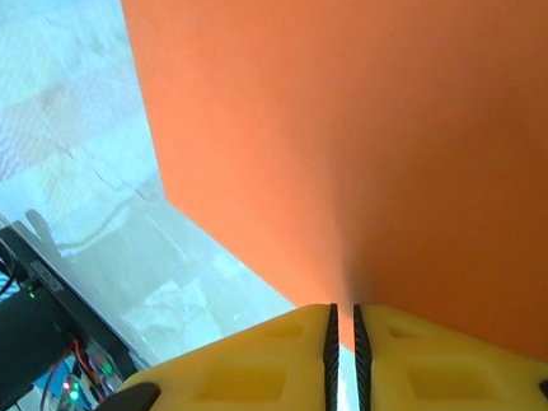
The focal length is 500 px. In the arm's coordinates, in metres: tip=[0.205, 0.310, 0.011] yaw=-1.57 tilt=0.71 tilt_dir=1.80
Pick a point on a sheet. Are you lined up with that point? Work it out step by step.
Sheet: at (422, 88)
Where the gripper would land if lowered straight down: (359, 317)
Error right in the image ~ 0.010 m
Error up in the image ~ 0.053 m
Image right, in the arm's axes = (cos(yaw), sin(yaw)) = (cos(-1.57), sin(-1.57)) = (0.001, -1.000)
Image up, in the arm's axes = (-sin(yaw), cos(yaw)) = (1.000, 0.001)
Move = error right * image right + error up * image up = 0.010 * (0.001, -1.000) + 0.053 * (1.000, 0.001) = (0.053, -0.010) m
Goal = tip + move = (0.205, 0.310) + (0.053, -0.010) = (0.258, 0.300) m
Length of the move = sqrt(0.053**2 + (-0.010)**2) = 0.054 m
Lined up (within 0.02 m)? 0.054 >= 0.02, so no
